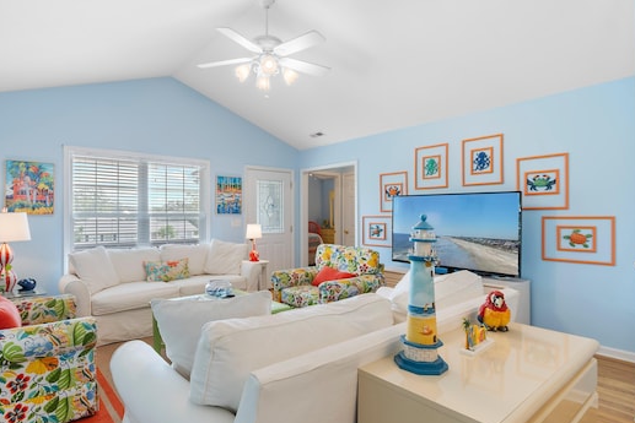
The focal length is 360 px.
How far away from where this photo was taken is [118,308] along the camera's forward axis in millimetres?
3340

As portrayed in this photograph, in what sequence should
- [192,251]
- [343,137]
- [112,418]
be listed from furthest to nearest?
1. [343,137]
2. [192,251]
3. [112,418]

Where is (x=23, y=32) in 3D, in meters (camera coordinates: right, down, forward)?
(-2.14, -1.30, 2.54)

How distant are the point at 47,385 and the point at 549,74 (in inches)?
178

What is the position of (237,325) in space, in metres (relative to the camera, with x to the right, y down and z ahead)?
(-0.25, 0.36, 1.11)

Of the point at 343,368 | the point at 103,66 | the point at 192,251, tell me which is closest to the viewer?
the point at 343,368

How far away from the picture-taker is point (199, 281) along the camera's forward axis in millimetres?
4082

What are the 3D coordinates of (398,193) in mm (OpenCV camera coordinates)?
(1053, -230, 4910)

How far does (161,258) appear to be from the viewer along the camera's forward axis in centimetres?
435

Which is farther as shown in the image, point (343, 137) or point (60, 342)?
point (343, 137)

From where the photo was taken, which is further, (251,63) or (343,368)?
(251,63)

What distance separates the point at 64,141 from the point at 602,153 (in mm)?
5478

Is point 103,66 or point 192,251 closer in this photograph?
point 103,66

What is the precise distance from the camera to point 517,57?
339 cm

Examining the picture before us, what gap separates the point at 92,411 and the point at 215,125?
4.21m

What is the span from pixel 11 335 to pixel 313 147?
498cm

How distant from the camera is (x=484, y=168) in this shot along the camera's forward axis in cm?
415

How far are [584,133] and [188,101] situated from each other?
182 inches

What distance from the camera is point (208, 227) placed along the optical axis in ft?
17.3

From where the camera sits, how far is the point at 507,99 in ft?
12.9

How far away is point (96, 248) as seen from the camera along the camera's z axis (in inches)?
155

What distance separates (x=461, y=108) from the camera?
13.9ft

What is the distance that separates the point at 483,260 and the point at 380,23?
2.49m
